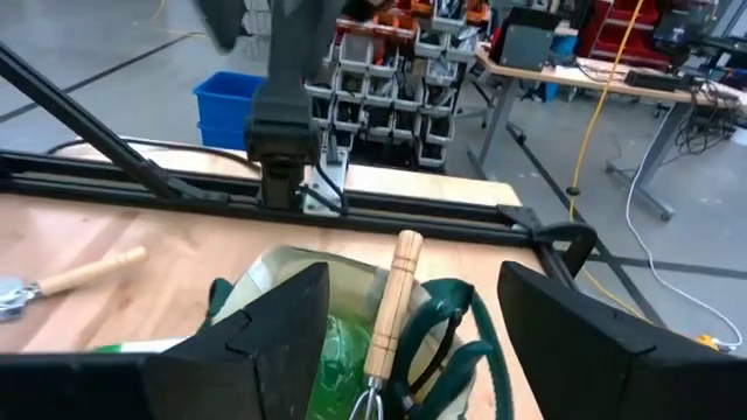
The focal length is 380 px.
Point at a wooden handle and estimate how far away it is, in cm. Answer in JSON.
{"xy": [395, 299], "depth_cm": 23.7}
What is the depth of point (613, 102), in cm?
477.0
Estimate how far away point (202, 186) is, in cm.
53.4
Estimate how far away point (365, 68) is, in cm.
192.9
